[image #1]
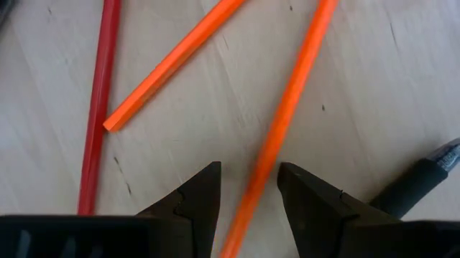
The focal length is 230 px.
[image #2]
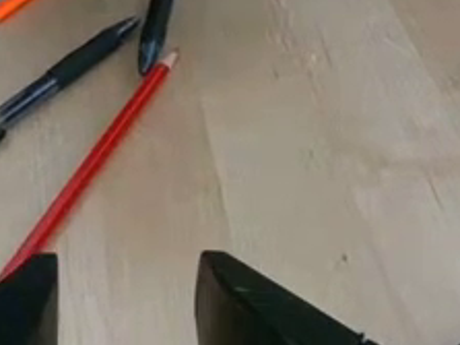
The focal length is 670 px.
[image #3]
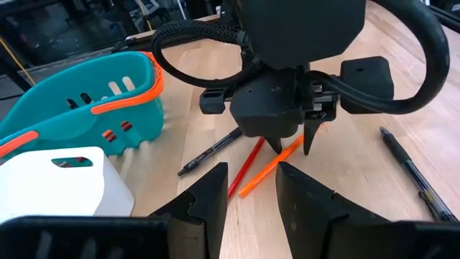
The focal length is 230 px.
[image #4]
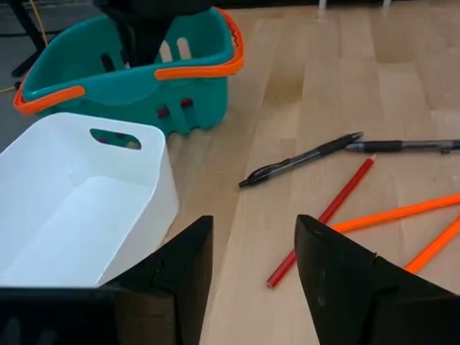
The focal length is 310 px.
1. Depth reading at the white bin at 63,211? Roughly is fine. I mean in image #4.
0.31 metres
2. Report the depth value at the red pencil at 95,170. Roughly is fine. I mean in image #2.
0.27 metres
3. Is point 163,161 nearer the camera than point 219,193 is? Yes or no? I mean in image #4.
yes
